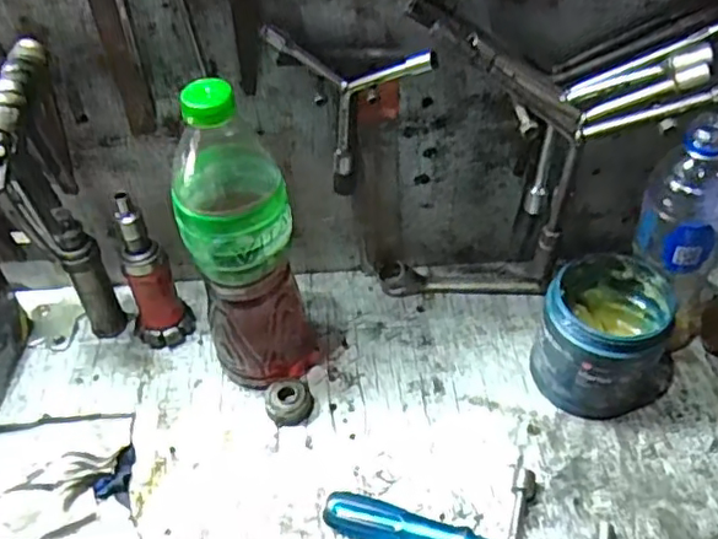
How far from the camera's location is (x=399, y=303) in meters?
0.656

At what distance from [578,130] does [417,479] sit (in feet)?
0.914

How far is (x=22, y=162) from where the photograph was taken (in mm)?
448

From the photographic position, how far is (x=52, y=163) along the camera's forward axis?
508 millimetres

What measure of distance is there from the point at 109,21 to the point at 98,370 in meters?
0.302

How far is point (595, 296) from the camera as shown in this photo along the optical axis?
1.936 ft

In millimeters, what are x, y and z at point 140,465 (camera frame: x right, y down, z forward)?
(-171, 154, 549)

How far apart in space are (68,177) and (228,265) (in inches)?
6.26

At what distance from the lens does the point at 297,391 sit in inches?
22.73

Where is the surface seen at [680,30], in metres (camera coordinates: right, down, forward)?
(0.216, -0.161, 0.482)

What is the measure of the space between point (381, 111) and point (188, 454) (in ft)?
1.015

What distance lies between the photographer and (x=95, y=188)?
587 mm

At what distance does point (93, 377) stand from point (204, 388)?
9.9 centimetres

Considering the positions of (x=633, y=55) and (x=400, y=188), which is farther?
(x=400, y=188)

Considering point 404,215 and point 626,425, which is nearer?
point 626,425

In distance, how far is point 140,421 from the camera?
22.72 inches

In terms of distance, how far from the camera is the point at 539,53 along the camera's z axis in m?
0.509

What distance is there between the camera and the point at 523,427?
56.7 centimetres

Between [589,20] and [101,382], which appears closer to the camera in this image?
[589,20]

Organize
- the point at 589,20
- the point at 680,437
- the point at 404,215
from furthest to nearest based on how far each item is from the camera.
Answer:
the point at 404,215 > the point at 680,437 > the point at 589,20

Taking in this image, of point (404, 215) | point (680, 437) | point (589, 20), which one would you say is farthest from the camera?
point (404, 215)

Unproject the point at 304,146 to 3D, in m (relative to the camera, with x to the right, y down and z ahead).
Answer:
(-0.044, -0.099, 0.569)

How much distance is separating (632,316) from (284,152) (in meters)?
0.312
